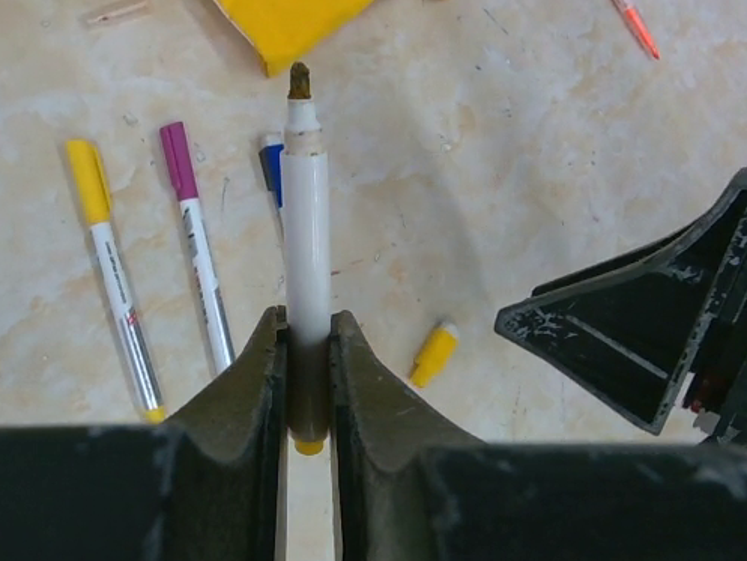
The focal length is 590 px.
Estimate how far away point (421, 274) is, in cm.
35.1
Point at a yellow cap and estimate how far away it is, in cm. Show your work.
Pixel: (83, 152)
Edge pixels: (80, 140), (101, 222)
Size in the image = sqrt((101 - 80)^2 + (222 - 140)^2) = 85 px
Physical size: about 4.0 cm
Depth = focal length * physical size / size in the image = 590 * 4.0 / 85 = 27.8 cm
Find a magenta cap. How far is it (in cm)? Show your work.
Pixel: (173, 133)
Edge pixels: (170, 123), (187, 199)
Size in the image = sqrt((187 - 170)^2 + (199 - 123)^2) = 78 px
Physical size: about 4.0 cm
Depth = focal length * physical size / size in the image = 590 * 4.0 / 78 = 30.3 cm
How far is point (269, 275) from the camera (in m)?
0.32
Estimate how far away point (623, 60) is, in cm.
43.5
